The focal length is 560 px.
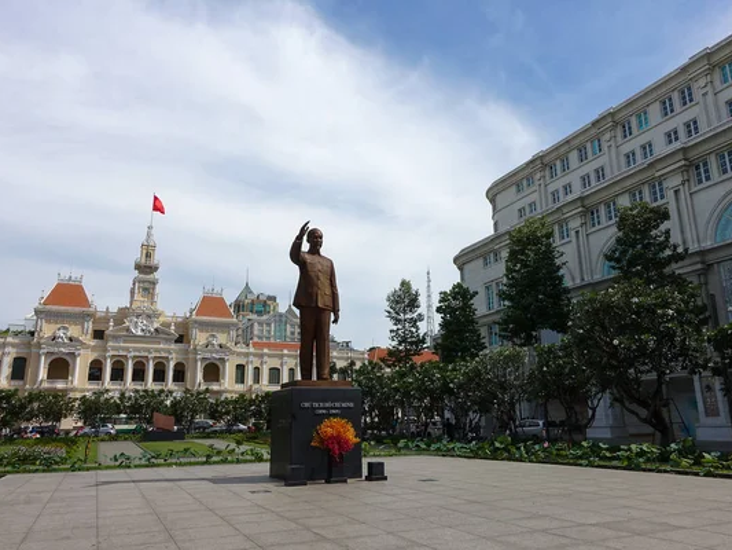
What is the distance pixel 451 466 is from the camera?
1739 centimetres

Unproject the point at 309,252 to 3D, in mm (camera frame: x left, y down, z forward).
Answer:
(1513, -611, 15133)

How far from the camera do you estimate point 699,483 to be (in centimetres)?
1170

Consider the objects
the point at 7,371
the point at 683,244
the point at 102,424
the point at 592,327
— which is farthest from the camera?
the point at 7,371

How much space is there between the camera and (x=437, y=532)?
23.6 feet

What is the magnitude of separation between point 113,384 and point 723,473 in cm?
7731

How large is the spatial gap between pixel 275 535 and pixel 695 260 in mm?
30095

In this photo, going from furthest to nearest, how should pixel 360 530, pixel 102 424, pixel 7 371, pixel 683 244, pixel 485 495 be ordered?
pixel 7 371
pixel 102 424
pixel 683 244
pixel 485 495
pixel 360 530

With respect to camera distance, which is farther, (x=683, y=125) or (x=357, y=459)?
(x=683, y=125)

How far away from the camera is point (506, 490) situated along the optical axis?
11308 millimetres

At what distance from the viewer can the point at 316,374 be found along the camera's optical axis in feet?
47.6

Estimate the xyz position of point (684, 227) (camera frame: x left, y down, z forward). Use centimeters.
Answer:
(-1802, -268, 3129)

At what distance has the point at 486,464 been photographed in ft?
59.4

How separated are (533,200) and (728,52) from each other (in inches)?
695

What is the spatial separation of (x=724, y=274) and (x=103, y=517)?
30661 millimetres

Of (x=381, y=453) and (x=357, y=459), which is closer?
(x=357, y=459)

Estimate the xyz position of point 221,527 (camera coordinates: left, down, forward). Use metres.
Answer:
(1.99, 3.49, 7.78)

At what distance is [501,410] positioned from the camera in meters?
29.7

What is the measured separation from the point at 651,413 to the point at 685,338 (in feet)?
10.8

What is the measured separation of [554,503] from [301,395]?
6195 millimetres

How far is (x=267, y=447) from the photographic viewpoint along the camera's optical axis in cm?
3239

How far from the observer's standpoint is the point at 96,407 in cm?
5535

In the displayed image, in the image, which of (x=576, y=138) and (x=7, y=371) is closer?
(x=576, y=138)
